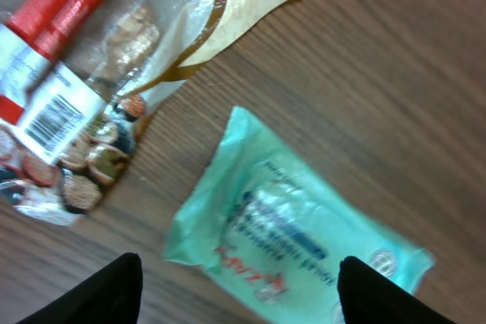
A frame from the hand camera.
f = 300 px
Please tell me how long the barcode at pixel (56, 121) is. Round it.
Answer:
0.02 m.
Kindly provide the distance between the barcode at pixel (56, 121) and the teal packet at pixel (267, 227). Round it.
Answer:
0.11 m.
Please tell me the depth of the teal packet at pixel (267, 227) as seen from the camera. Round it.
Answer:
0.15 m.
Distance of the barcode at pixel (56, 121) from the lens? Round it.
Answer:
0.13 m.
